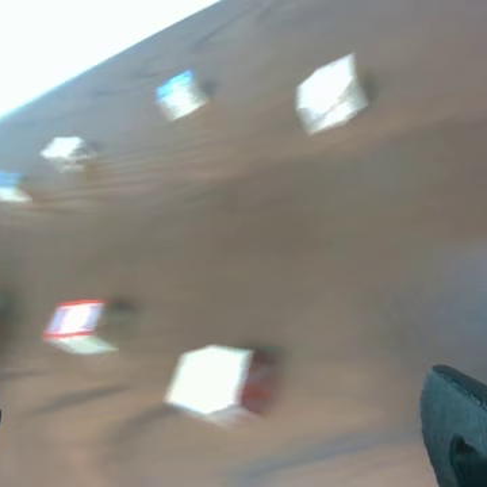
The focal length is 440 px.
How far off is the cube at x=222, y=386 from the hand's fingertips, in metres? Round it.

0.14

How far off is the block at x=330, y=94 from the hand's fingertips, in metres? Round it.

0.27

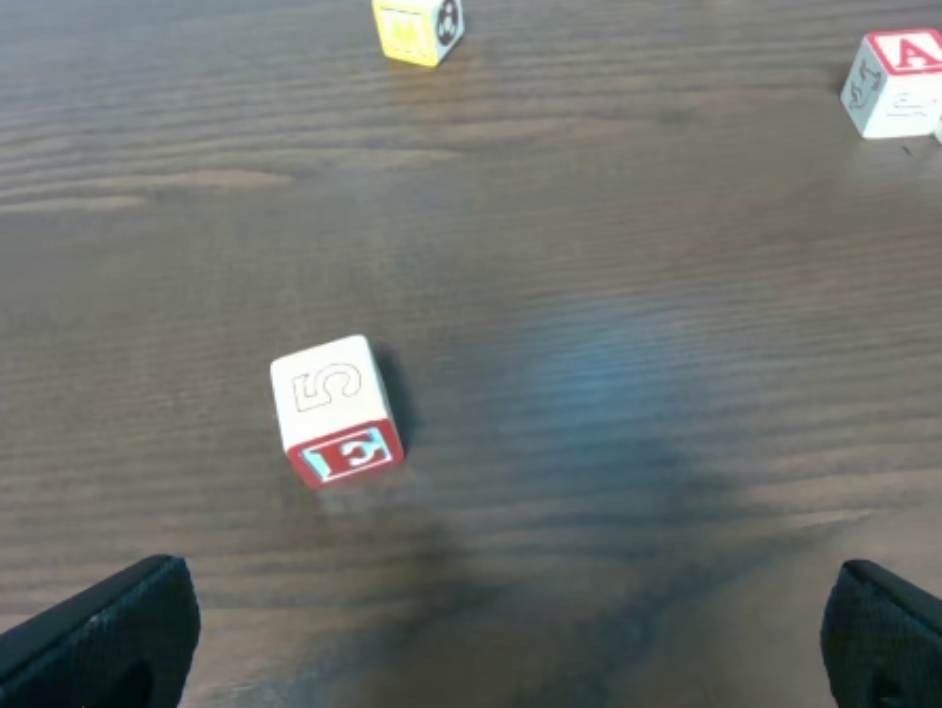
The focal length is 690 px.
How far off is the block at x=336, y=423 from the hand's fingertips, in metres? Round it.

0.10

How far off is the cube at x=905, y=77 from the hand's fingertips, in metres? Round it.

0.27

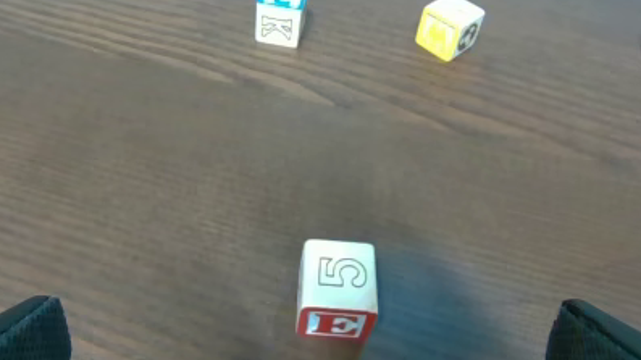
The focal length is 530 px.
How far off is the yellow block from the hand's fingertips, in metres? Round it.

0.29

